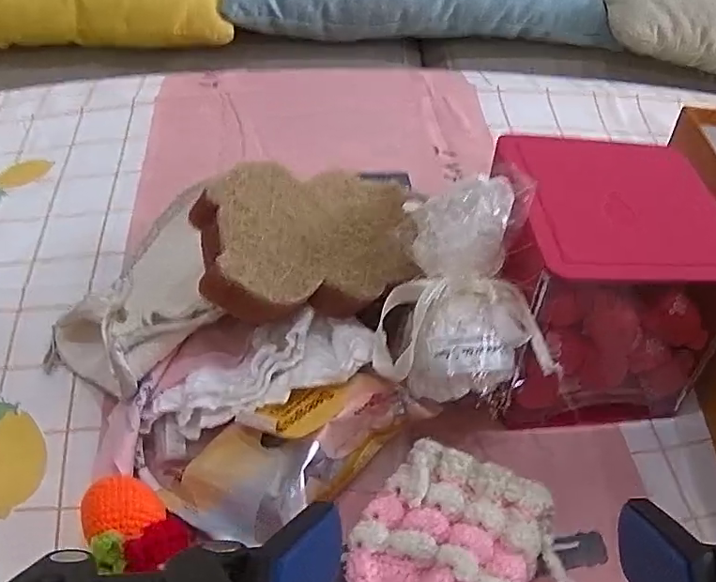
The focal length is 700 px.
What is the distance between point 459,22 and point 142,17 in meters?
0.33

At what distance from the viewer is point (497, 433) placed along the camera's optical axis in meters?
0.38

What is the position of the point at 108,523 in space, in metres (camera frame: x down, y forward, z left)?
(0.101, 0.291, 0.116)

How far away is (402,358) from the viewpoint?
0.32m

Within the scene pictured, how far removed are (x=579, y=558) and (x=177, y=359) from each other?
23.3 centimetres

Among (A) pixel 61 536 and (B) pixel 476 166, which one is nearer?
(A) pixel 61 536

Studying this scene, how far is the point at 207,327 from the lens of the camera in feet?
1.22

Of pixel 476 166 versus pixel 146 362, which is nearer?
pixel 146 362

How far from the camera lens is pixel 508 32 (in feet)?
2.37

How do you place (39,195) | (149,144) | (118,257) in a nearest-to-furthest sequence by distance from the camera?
(118,257), (39,195), (149,144)

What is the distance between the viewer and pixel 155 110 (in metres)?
0.60

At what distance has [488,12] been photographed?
699mm

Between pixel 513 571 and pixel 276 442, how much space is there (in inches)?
4.88

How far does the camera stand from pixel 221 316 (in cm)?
35.8

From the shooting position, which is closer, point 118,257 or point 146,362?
point 146,362

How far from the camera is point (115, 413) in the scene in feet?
1.17

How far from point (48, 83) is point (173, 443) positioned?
492 mm

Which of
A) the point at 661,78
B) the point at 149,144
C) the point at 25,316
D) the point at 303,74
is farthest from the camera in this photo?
the point at 661,78

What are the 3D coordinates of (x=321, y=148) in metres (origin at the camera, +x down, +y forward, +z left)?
(-0.117, 0.570, 0.032)

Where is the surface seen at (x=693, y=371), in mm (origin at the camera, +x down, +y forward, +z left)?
(45, 366, -191)

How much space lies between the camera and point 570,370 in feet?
1.16

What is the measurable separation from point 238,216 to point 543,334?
158 millimetres

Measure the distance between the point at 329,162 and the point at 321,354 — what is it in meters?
0.24
